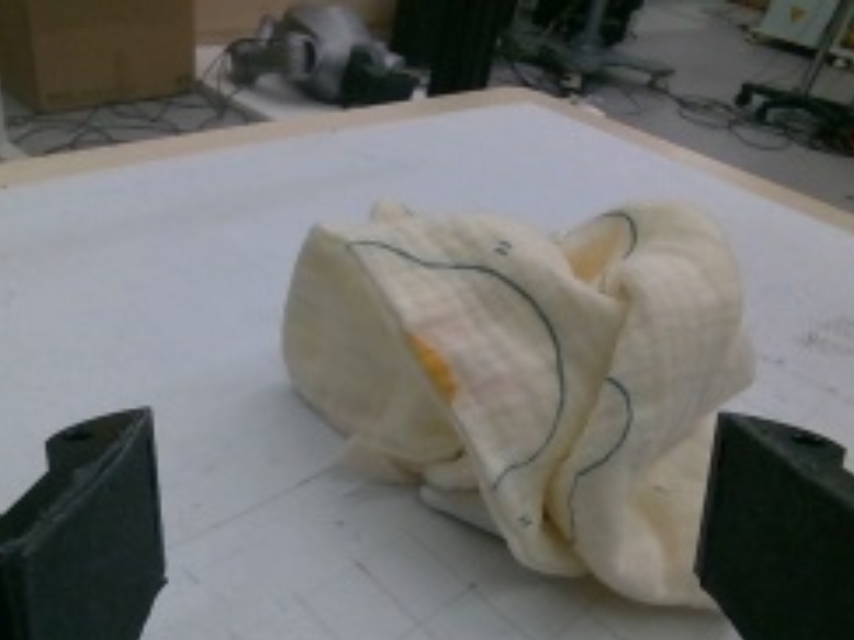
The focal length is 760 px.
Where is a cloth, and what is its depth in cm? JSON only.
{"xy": [526, 386], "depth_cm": 19.4}
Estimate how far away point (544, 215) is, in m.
0.407
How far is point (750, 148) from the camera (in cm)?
279.8
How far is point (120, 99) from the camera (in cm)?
228.2
